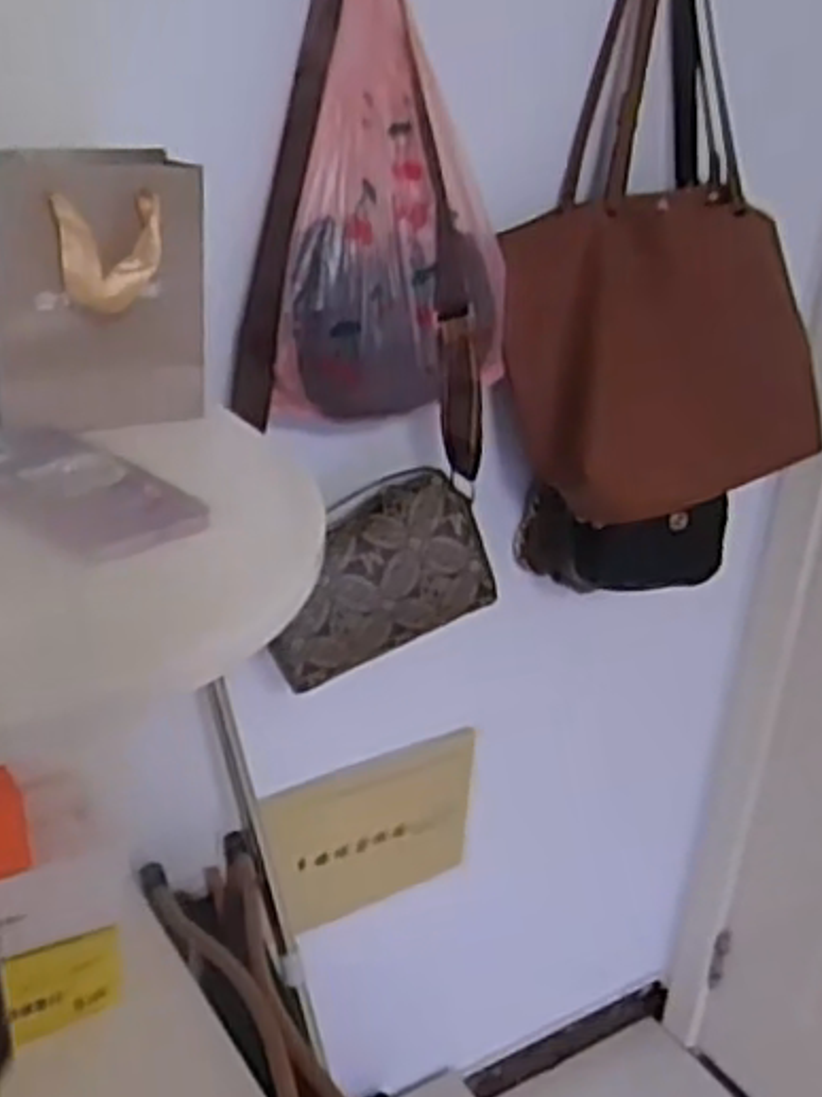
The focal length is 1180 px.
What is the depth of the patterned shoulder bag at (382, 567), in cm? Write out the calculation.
Edge pixels: (269, 650), (485, 547)
Actual size ~ 22.1 cm
Size in pixels = sqrt((485 - 269)**2 + (650 - 547)**2) = 239 px
Depth = focal length * actual size / size in pixels = 1180 * 22.1 / 239 = 109.1 cm
